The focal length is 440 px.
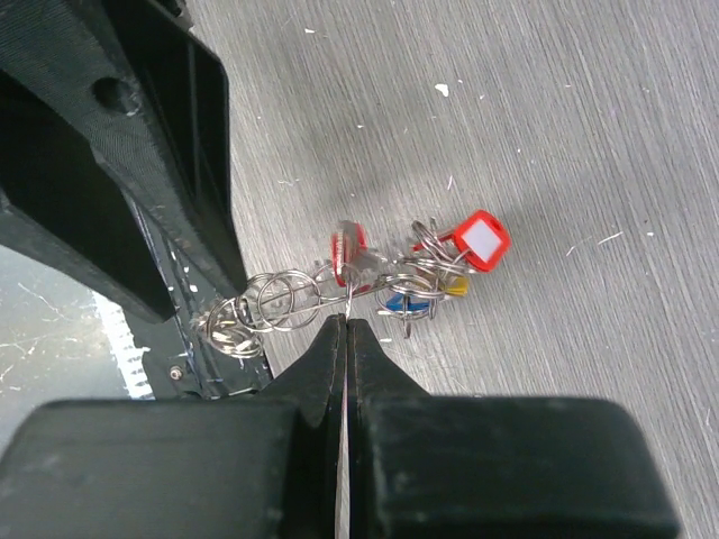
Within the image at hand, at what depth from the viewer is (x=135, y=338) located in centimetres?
36.9

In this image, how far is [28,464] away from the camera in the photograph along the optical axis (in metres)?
0.032

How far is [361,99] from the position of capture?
1.043 feet

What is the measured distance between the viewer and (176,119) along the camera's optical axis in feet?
0.418

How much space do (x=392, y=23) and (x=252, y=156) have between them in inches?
5.48

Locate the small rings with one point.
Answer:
[281, 301]

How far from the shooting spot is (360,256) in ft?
0.548

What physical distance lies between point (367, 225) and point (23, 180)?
233 mm

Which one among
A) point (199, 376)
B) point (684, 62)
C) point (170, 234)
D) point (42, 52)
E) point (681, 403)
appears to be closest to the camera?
point (42, 52)

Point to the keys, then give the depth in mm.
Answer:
(418, 281), 157 mm

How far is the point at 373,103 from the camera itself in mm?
317

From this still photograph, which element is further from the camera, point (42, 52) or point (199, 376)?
point (199, 376)

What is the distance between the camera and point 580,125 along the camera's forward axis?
0.294 meters

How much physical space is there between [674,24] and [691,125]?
0.064 meters

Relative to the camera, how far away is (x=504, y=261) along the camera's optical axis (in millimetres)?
311

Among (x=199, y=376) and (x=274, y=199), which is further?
(x=199, y=376)

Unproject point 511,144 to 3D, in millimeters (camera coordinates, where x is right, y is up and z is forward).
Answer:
(109, 90, 303)

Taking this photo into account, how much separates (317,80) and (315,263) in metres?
0.135

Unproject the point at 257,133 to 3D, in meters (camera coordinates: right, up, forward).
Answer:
(-0.073, 0.107, 0.334)
